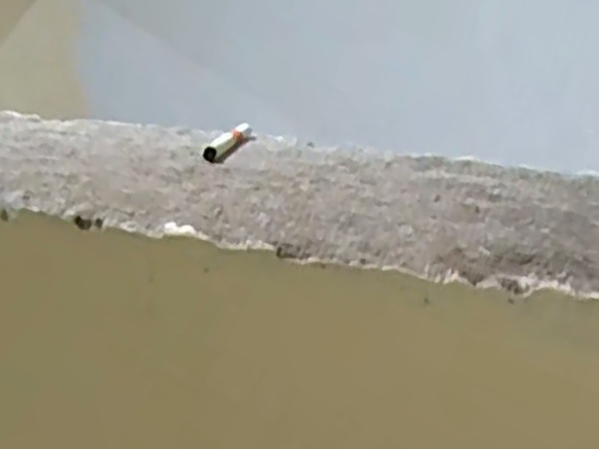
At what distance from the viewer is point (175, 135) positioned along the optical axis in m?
0.491

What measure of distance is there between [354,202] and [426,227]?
1.60 inches

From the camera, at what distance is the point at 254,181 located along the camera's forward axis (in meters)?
0.415

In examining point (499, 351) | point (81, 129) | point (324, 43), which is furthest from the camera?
point (324, 43)

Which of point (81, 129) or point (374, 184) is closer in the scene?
point (374, 184)

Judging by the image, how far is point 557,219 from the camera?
366mm

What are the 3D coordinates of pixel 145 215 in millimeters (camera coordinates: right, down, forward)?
(-75, -4, 394)

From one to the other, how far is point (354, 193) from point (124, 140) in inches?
6.32

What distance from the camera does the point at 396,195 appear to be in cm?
39.7

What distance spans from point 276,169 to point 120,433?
75.4 cm

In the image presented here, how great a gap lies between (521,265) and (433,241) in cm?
4.1

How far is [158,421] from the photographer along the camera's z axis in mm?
1123

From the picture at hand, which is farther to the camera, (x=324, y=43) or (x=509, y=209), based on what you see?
(x=324, y=43)

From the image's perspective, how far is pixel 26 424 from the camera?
102.1cm

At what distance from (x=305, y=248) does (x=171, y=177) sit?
0.342 ft

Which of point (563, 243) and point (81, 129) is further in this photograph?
point (81, 129)

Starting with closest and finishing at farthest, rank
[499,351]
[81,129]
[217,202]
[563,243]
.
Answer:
[563,243] < [217,202] < [81,129] < [499,351]

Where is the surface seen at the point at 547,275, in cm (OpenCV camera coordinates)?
(10.3, 2.1, 32.7)

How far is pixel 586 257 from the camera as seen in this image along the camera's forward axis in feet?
1.102

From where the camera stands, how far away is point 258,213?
1.276 ft

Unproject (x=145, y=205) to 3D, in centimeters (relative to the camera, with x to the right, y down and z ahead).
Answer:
(-7.6, -1.0, 40.2)

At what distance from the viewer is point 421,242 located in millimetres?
356
